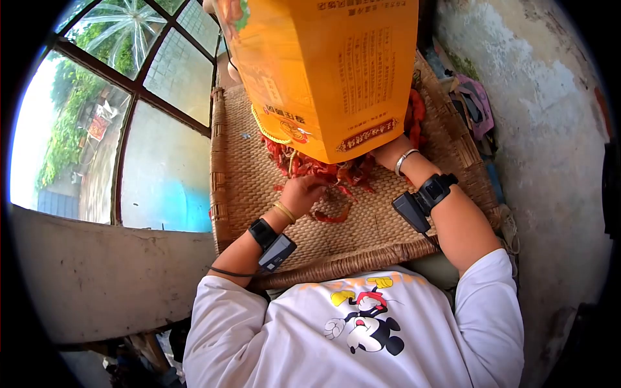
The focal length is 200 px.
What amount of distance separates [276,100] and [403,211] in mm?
232

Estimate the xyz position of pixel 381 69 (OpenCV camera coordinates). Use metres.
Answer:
(0.069, -0.124, 0.172)

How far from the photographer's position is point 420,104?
0.381 metres

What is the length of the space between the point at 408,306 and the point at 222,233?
1.270 feet

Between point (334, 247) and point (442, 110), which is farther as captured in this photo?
point (334, 247)

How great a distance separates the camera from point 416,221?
26.9 cm

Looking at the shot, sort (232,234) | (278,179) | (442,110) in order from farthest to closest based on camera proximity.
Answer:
1. (278,179)
2. (232,234)
3. (442,110)

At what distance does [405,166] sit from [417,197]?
50mm

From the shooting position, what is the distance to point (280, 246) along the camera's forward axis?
0.315m

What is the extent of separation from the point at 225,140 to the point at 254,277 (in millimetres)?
376

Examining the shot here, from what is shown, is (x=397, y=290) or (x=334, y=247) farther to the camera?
(x=334, y=247)

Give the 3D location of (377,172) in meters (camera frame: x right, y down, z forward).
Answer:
(0.141, -0.037, 0.436)

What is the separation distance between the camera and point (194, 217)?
0.805 metres

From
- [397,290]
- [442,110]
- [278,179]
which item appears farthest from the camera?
[278,179]

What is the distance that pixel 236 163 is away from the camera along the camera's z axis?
19.84 inches

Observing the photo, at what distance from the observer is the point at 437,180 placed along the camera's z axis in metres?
0.242

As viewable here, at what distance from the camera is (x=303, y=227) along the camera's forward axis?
1.531ft

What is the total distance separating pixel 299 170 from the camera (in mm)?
425

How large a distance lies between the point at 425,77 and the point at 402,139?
212 mm

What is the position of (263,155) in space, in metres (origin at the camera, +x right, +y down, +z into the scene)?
(-0.141, -0.091, 0.528)

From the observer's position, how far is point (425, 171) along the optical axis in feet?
0.831

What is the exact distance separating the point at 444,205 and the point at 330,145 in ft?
0.585
